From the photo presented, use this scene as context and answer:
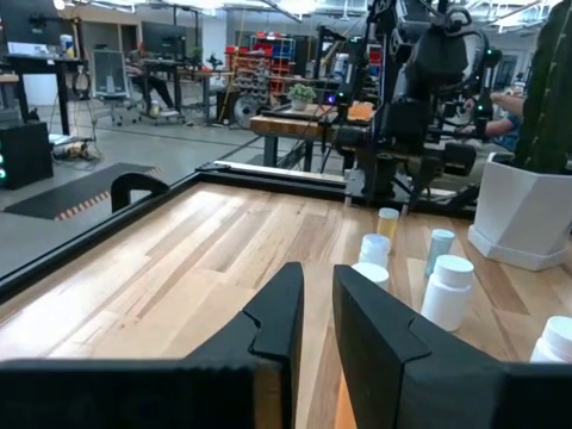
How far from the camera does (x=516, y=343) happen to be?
0.412 metres

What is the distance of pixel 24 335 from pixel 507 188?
25.34 inches

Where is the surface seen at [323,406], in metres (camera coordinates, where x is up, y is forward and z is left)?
(-0.162, 0.323, -0.032)

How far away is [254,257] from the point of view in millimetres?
566

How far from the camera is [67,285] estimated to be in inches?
18.42

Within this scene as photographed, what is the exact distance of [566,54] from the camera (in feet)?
1.693

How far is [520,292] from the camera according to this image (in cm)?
51.6

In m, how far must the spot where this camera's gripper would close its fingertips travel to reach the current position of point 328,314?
0.354

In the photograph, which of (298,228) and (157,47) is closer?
(298,228)

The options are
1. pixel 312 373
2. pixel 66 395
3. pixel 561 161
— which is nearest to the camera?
pixel 66 395

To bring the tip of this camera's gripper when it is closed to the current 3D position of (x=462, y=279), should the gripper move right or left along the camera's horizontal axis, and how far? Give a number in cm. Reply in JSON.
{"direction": "right", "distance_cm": 17.3}

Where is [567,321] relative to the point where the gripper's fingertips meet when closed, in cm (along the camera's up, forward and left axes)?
(-7.1, 21.6, -23.1)

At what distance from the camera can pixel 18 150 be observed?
3223 mm

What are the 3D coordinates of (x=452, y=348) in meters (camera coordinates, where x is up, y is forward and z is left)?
(-0.021, 0.061, -0.026)

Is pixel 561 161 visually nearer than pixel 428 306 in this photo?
No

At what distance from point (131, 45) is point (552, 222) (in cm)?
567.4

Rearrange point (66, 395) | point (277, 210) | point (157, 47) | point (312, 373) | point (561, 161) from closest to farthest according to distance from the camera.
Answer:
1. point (66, 395)
2. point (312, 373)
3. point (561, 161)
4. point (277, 210)
5. point (157, 47)

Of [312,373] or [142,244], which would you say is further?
[142,244]

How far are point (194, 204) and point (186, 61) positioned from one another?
482.9 centimetres

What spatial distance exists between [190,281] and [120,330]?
11.4cm

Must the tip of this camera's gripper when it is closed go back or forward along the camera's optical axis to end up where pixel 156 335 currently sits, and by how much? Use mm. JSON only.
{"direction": "forward", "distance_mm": 285}

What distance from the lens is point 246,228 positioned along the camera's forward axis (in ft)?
2.200

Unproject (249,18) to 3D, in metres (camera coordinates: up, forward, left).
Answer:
(2.415, 4.748, 0.449)

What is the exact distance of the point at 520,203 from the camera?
556 millimetres

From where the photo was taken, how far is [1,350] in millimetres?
359

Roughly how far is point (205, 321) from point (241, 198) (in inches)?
16.67

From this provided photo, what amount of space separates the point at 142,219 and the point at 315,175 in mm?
422
